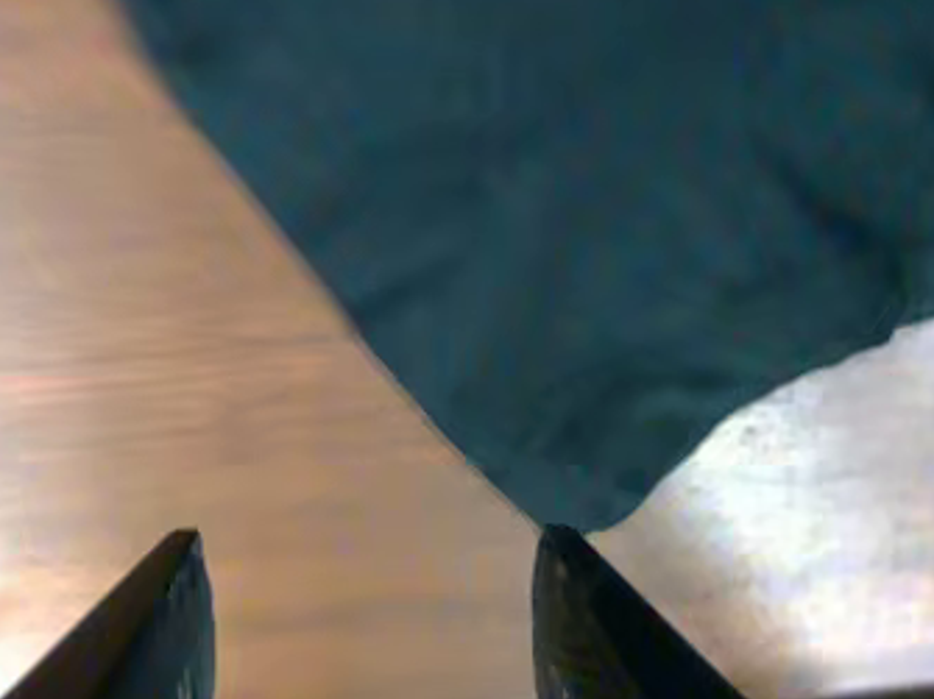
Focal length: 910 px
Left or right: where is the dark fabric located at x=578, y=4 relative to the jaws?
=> Right.
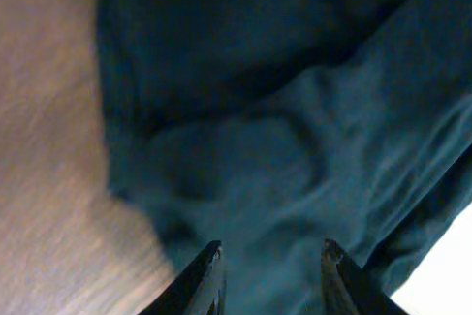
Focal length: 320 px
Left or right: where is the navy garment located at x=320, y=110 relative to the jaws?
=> Right.
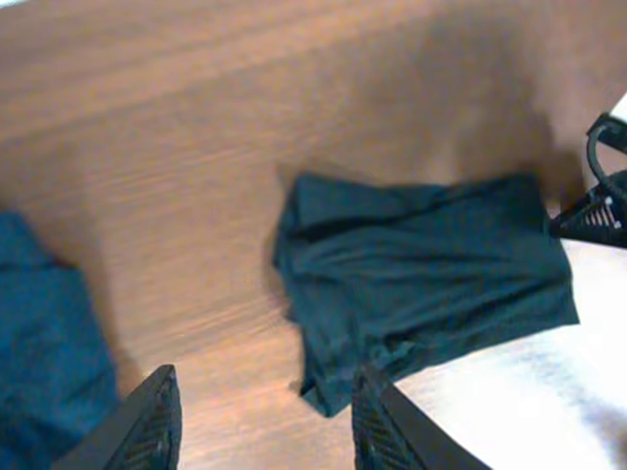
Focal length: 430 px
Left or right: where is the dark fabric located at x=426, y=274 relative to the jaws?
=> Right.
